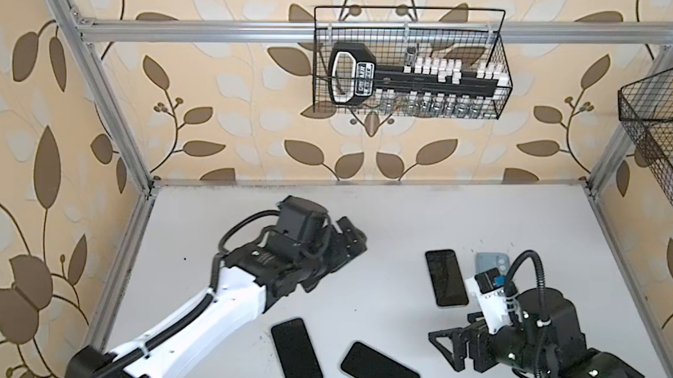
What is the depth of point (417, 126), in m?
1.129
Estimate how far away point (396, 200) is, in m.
1.213
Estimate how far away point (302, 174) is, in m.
1.238
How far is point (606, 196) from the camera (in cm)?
123.4
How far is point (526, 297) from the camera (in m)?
0.634
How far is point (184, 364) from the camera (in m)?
0.482
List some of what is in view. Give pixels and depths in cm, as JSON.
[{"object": "black phone", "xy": [300, 360], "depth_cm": 91.7}, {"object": "black phone", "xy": [366, 362], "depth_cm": 92.3}, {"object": "black tool in basket", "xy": [355, 78], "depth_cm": 85.3}]
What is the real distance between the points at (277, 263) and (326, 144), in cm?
62.9
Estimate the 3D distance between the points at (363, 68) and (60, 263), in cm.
69.0
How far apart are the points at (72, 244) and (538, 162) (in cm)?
110.1
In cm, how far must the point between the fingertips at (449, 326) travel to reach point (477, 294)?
11.0
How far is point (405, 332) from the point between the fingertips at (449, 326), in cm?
14.4
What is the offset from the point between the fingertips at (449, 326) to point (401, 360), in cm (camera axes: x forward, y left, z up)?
12.2, 6.6, -9.1
